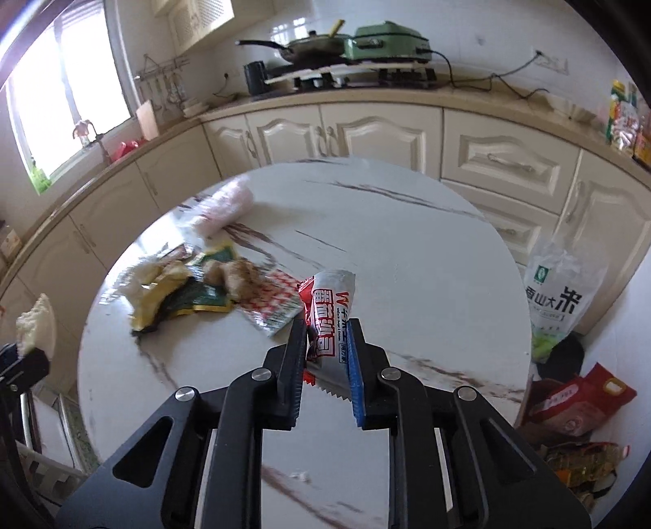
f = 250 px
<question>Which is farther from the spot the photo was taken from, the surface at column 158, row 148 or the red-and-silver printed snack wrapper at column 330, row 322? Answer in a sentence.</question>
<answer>The surface at column 158, row 148 is more distant.</answer>
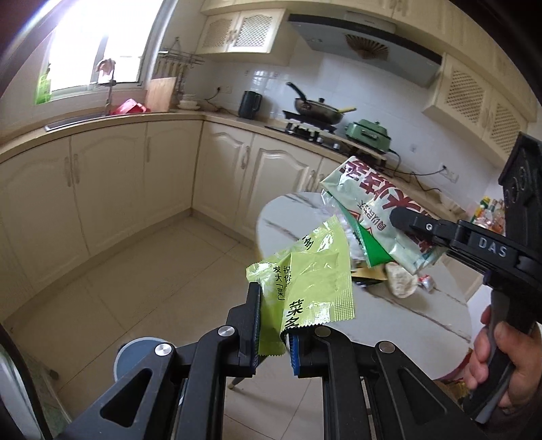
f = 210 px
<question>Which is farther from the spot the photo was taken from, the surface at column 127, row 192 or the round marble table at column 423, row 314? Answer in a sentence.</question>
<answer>The surface at column 127, row 192 is more distant.</answer>
